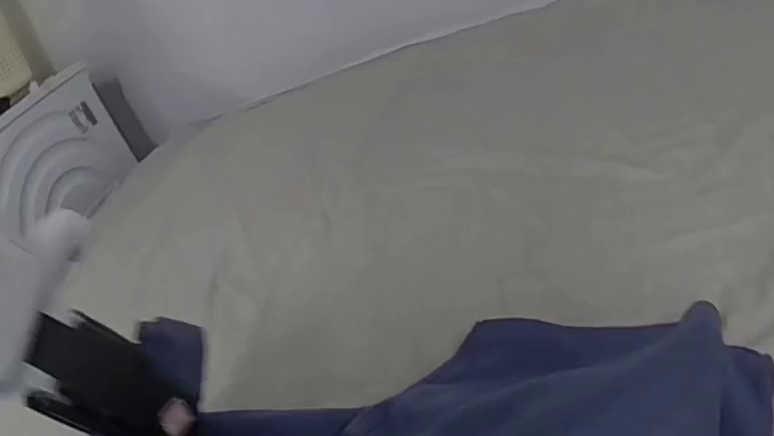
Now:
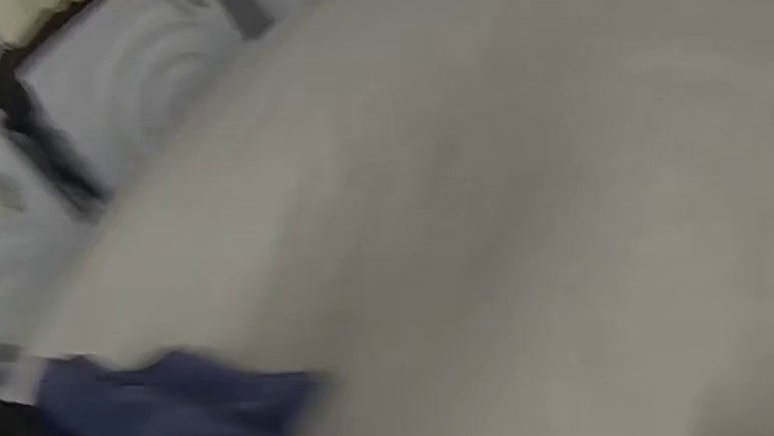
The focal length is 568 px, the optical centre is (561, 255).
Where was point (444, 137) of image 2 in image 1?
[319, 218]
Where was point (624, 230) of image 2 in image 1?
[440, 255]
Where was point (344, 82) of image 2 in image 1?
[236, 187]
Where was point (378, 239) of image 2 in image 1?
[275, 285]
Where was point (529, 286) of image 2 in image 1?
[380, 295]
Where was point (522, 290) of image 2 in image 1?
[376, 297]
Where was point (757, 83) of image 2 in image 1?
[530, 162]
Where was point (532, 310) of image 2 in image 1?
[382, 307]
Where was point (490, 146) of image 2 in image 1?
[352, 220]
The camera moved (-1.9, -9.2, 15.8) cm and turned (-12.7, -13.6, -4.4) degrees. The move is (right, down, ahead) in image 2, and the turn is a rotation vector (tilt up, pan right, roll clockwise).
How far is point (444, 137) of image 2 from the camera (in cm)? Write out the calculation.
Same point in image 1: (319, 218)
Lens distortion: too large to triangulate
Depth ≈ 43.3 cm
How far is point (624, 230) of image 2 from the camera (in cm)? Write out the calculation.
Same point in image 1: (440, 255)
Lens distortion: small
With the camera's turn undone = (440, 255) rotated by (12.7, 13.6, 4.4) degrees = (581, 124)
Parallax in y = 124 - 230 = -106 px
Pixels from centre = 124 - 255 = -131 px
Depth = (focal length · move down - pixels from centre · move ahead) / parallax = (568 · (-9.2) - (-131) · 15.8) / (-106) = (-5225.6 - (-2069.8)) / (-106) = -3155.8 / (-106) = 29.8 cm
